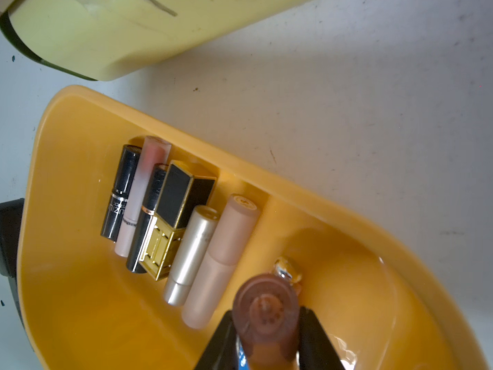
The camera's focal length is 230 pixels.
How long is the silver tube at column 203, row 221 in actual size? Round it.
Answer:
7 cm.
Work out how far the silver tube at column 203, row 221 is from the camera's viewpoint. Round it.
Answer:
14 cm.
